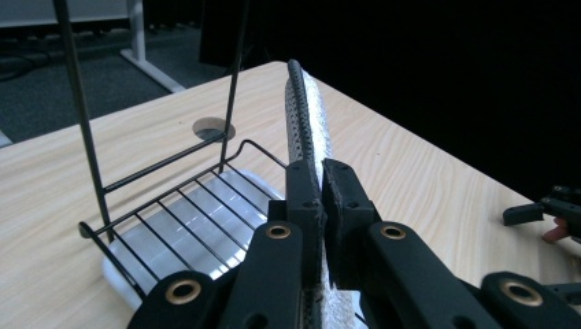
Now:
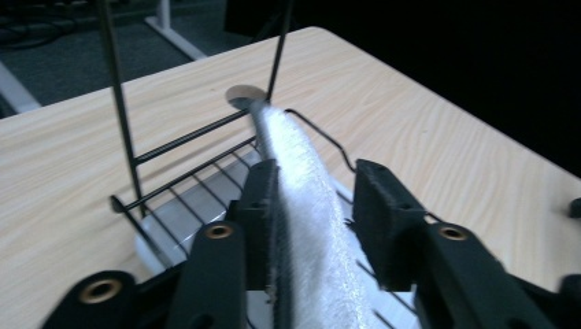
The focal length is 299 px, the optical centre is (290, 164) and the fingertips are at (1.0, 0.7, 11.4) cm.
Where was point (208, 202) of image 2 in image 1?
[172, 225]
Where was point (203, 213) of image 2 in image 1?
[168, 235]
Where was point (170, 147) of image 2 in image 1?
[137, 176]
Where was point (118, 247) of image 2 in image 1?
[87, 271]
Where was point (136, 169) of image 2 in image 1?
[104, 198]
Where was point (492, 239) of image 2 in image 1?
[436, 247]
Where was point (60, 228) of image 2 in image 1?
[31, 256]
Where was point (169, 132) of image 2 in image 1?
[137, 163]
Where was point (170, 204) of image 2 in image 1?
[136, 229]
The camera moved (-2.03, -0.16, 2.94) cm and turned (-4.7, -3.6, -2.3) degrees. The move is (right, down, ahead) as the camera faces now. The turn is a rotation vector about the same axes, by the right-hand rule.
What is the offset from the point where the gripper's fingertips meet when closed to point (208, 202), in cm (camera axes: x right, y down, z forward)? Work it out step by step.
In image 1: (172, 225)
Lens distortion: small
Corrected for the turn = (172, 225) rotated by (4.7, 3.6, 2.3) degrees = (193, 195)
Parallax in x = 193 - 208 = -15 px
Pixels from centre = 193 - 290 = -97 px
Depth = (focal length * move right - pixels from centre * move ahead) / parallax = (299 * (-2.03) - (-97) * 2.94) / (-15) = (-606.97 - (-285.18)) / (-15) = -321.79 / (-15) = 21.5 cm
Right of the camera = (x - centre x) * depth / focal length = (208 - 290) * 21.5 / 299 = -5.9 cm
Down from the camera = (y - centre y) * depth / focal length = (202 - 164) * 21.5 / 299 = 2.7 cm
Offset = (right, down, depth) - fingertips = (-5.9, 2.7, 21.5) - (1.0, 0.7, 11.4) = (-6.9, 2.0, 10.1) cm
Would the fingertips close on that exact spot? no
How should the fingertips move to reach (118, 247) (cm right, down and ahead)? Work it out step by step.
In image 1: (87, 271)
Lens distortion: small
Corrected for the turn = (87, 271) rotated by (4.7, 3.6, 2.3) degrees = (114, 233)
Parallax in y = 233 - 247 = -14 px
Pixels from centre = 233 - 164 = 69 px
Depth = (focal length * move down - pixels from centre * move ahead) / parallax = (299 * (-0.16) - 69 * 2.94) / (-14) = (-47.84 - 202.86) / (-14) = -250.7 / (-14) = 17.9 cm
Right of the camera = (x - centre x) * depth / focal length = (118 - 290) * 17.9 / 299 = -10.3 cm
Down from the camera = (y - centre y) * depth / focal length = (247 - 164) * 17.9 / 299 = 5.0 cm
Offset = (right, down, depth) - fingertips = (-10.3, 5.0, 17.9) - (1.0, 0.7, 11.4) = (-11.3, 4.3, 6.5) cm
Would the fingertips close on that exact spot? no
